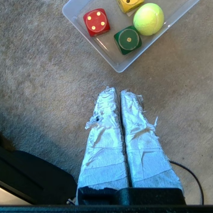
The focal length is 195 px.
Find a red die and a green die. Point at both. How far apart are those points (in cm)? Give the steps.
Red die: at (96, 21), depth ≈ 41.5 cm
Green die: at (128, 40), depth ≈ 42.1 cm
Difference in the image plane ≈ 7.8 cm
Depth difference = 42.1 - 41.5 = 0.6 cm
Total distance = √(difference in the image plane² + depth difference²) = √(7.8² + 0.6²) = 7.8 cm
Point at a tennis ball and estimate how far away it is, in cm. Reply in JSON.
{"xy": [149, 18], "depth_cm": 40.2}
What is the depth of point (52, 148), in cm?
54.3
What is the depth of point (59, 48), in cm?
47.9
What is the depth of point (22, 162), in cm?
37.6
